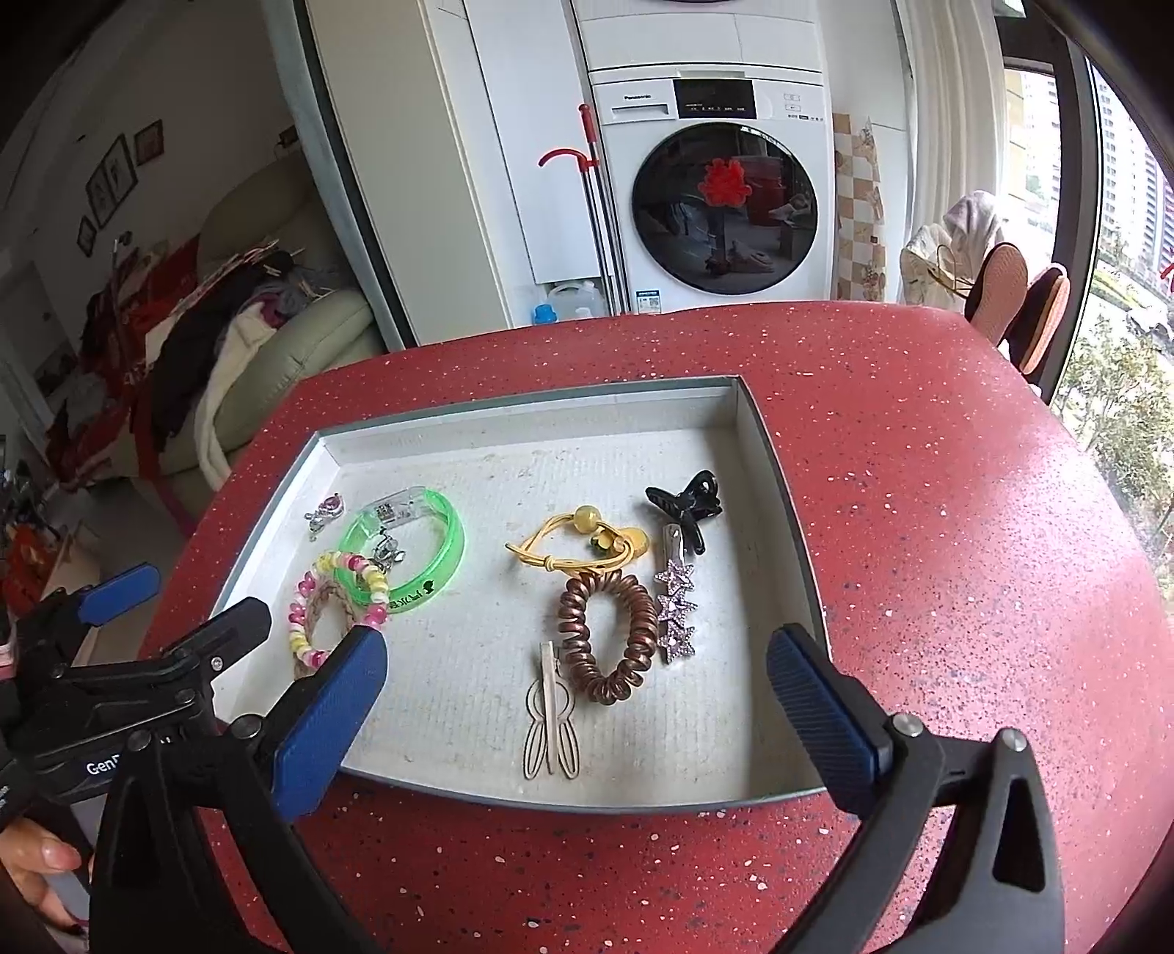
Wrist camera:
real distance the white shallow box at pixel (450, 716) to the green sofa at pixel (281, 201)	1600 millimeters
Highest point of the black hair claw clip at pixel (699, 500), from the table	26 millimeters
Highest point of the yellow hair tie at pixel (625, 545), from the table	26 millimeters
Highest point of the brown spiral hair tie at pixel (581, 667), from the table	28 millimeters
